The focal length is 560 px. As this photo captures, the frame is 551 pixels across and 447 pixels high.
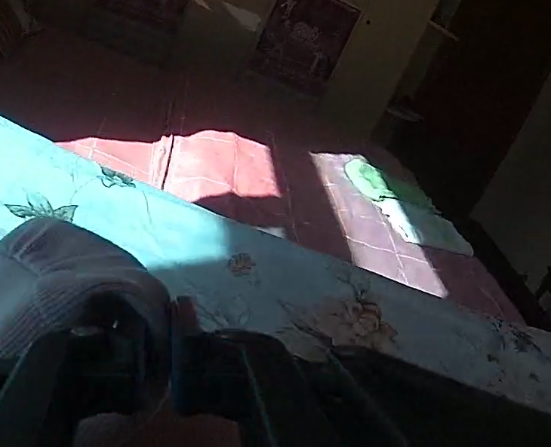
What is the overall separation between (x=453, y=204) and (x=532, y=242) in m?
0.666

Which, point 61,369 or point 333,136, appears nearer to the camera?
point 61,369

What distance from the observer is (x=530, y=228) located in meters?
3.366

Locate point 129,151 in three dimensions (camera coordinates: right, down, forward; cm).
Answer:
(-33.0, -16.2, 124.2)

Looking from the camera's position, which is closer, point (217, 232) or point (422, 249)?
point (217, 232)

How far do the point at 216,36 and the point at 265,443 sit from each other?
259.2 cm

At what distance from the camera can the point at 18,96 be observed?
129.7 centimetres

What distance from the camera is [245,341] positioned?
109mm

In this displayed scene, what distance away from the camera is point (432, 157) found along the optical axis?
11.599 feet

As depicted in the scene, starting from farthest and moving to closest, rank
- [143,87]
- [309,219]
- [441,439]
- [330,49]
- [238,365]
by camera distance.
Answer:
[330,49]
[143,87]
[309,219]
[238,365]
[441,439]

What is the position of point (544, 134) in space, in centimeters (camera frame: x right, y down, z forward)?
(184.0, -54.5, 346.1)

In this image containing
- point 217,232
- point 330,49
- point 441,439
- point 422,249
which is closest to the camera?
point 441,439

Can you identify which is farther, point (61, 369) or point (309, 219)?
point (309, 219)

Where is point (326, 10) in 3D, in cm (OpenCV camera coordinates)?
(26.7, -98.9, 251.7)

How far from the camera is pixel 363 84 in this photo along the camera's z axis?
2752 millimetres

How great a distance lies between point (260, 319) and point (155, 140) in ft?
3.400

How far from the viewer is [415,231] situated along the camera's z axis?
5.097 ft

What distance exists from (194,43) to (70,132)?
1.376 m

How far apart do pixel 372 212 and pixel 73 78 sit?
37.29 inches

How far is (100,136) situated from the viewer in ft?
4.263

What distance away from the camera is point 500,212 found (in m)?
3.686

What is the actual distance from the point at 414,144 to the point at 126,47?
6.207 ft

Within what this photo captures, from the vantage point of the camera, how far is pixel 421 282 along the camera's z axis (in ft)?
4.333
